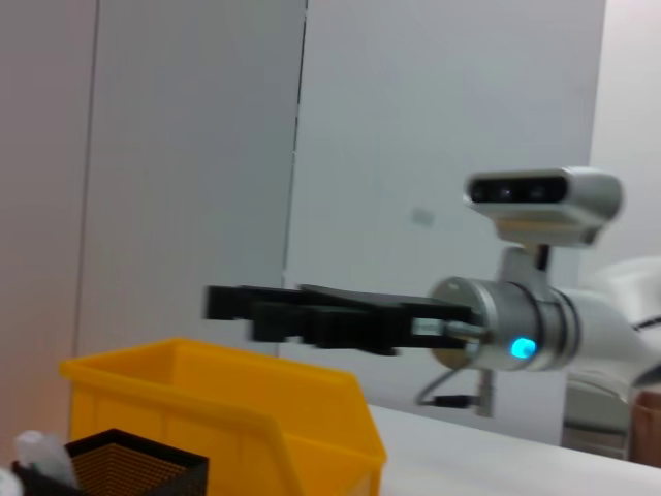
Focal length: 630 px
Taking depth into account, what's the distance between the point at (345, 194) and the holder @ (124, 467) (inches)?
The distance is about 23.3 in.
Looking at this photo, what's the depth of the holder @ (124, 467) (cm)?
It's about 36.3 cm away.
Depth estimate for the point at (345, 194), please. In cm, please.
About 89.9 cm from the camera.
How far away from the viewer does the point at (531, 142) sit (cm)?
Looks like 82.4 cm.
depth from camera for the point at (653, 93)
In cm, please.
The camera is 246.1 cm from the point at (653, 93).
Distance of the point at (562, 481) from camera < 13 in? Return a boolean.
false
